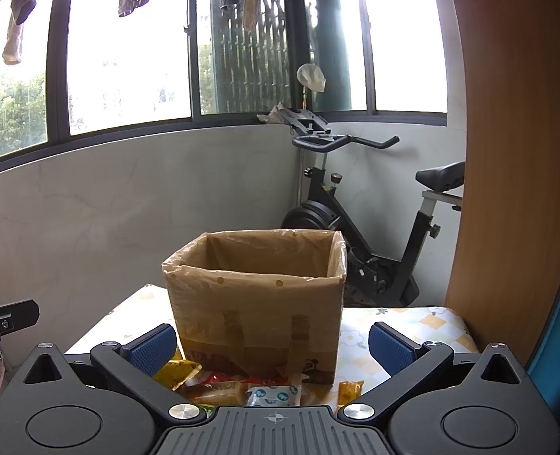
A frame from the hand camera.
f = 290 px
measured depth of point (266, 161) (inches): 68.3
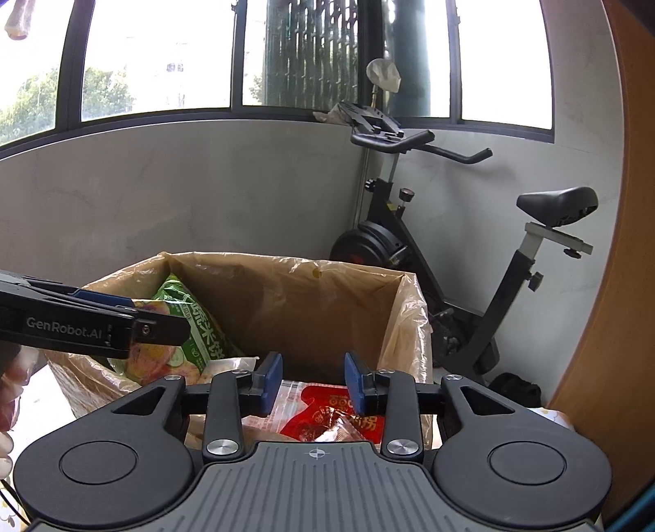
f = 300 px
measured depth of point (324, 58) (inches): 54.8
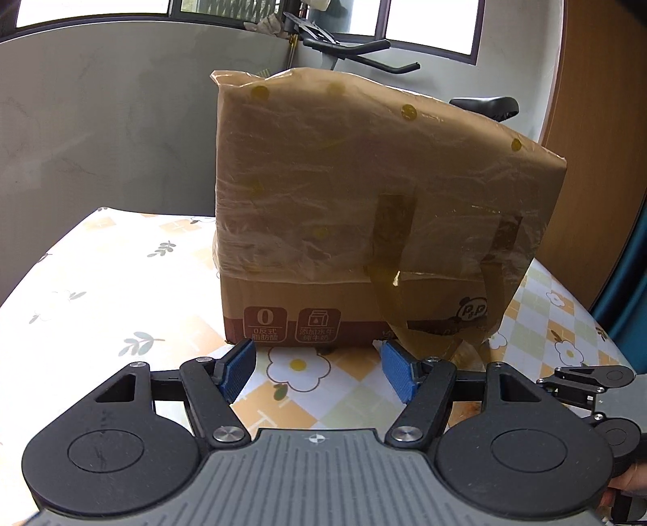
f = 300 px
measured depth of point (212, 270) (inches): 14.3
